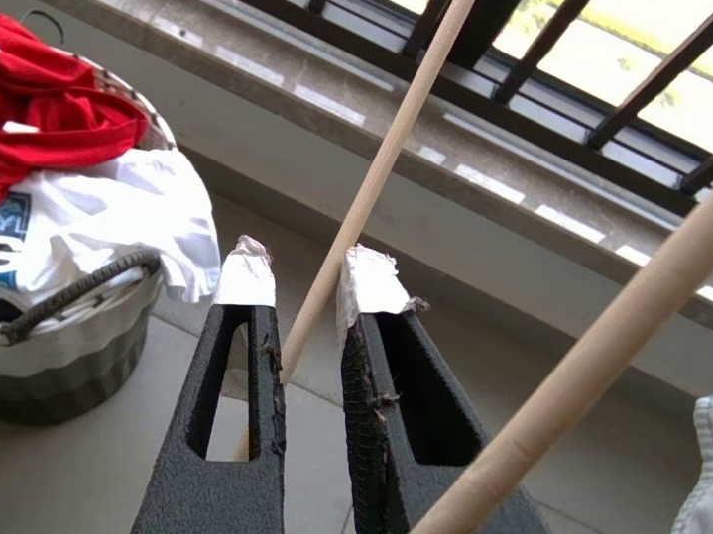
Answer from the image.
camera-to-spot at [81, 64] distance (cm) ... 58.8
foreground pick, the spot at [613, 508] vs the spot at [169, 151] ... spot at [169, 151]
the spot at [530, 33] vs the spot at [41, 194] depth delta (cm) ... 27.7
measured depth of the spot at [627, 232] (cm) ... 87.9
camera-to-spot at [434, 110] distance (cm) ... 86.2
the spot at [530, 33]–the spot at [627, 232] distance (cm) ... 27.6
